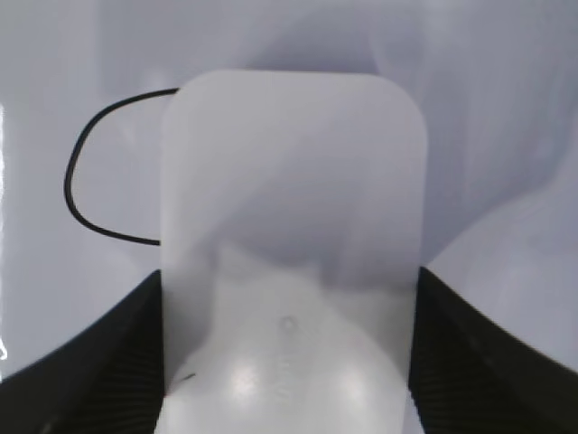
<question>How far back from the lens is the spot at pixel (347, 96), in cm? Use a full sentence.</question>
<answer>Measured from the camera, the spot at pixel (347, 96) is 10.0 centimetres away.</answer>
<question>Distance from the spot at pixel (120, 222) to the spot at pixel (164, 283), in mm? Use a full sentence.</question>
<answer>The actual distance between the spot at pixel (164, 283) and the spot at pixel (120, 222) is close to 40 millimetres.</answer>
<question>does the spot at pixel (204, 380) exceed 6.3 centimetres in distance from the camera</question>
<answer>yes</answer>
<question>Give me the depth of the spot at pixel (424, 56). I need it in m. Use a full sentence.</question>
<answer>Measured from the camera, the spot at pixel (424, 56) is 0.123 metres away.</answer>
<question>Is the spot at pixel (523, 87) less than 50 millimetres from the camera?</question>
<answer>no</answer>
